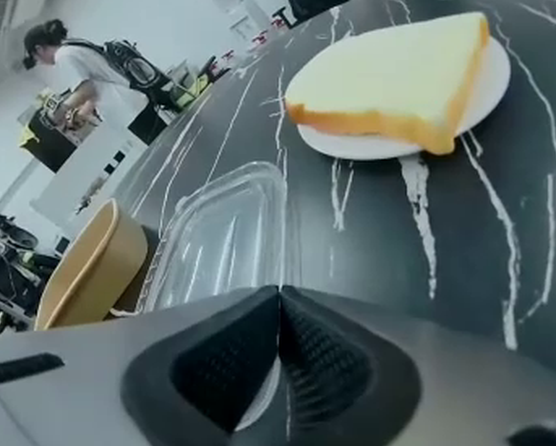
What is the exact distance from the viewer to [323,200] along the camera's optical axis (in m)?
0.138

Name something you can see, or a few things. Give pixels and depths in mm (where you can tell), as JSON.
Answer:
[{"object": "tan bowl", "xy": [89, 263], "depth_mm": 179}, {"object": "bread", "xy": [397, 83], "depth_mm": 108}, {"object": "clear container", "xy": [218, 231]}]

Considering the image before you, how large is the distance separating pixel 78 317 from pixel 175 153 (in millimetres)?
253

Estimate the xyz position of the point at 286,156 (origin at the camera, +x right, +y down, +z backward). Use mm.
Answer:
(6, -50, -179)

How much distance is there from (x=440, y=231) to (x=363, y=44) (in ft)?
0.480

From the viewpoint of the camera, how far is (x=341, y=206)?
0.130m

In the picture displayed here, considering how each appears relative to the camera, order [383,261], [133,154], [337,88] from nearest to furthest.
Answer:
[383,261] < [337,88] < [133,154]

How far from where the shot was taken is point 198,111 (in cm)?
41.7

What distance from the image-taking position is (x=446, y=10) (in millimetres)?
152

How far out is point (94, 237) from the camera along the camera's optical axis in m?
0.263

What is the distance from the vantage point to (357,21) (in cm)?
24.3

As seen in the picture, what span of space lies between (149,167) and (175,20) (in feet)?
8.969

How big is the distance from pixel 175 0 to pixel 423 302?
306.7 cm

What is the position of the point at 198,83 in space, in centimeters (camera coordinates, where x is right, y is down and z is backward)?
(-75.8, -127.9, -195.8)

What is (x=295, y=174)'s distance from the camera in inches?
6.40

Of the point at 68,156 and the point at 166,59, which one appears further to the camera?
the point at 166,59

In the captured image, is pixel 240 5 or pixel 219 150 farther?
pixel 240 5

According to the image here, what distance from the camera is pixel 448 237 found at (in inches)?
3.56
